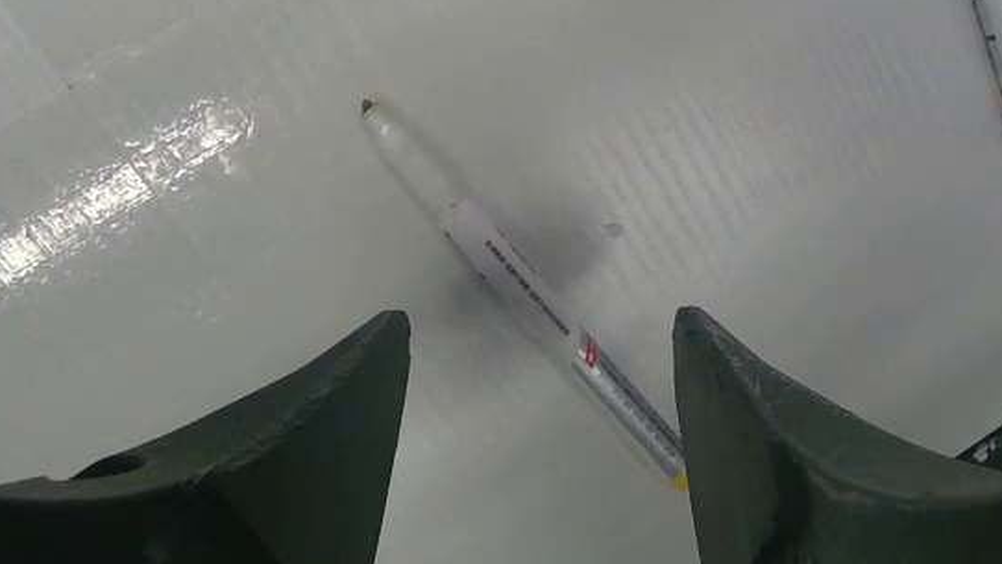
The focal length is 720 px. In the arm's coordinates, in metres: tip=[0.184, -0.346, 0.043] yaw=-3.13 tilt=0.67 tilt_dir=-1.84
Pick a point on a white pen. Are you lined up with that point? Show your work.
White pen: at (474, 233)
Where the gripper would land if it went straight down: (522, 286)
Error right in the image: about -0.011 m
Error up in the image: about 0.013 m
Image right, in the arm's axes = (cos(yaw), sin(yaw)) = (cos(-3.13), sin(-3.13)) = (-1.000, -0.012)
Image up, in the arm's axes = (-sin(yaw), cos(yaw)) = (0.012, -1.000)
Move = error right * image right + error up * image up = -0.011 * (-1.000, -0.012) + 0.013 * (0.012, -1.000) = (0.011, -0.013) m
Goal = tip + move = (0.184, -0.346) + (0.011, -0.013) = (0.195, -0.359) m
Length of the move = sqrt(0.011^2 + (-0.013)^2) = 0.017 m
Lined up (within 0.02 m)? 0.017 < 0.02, so yes
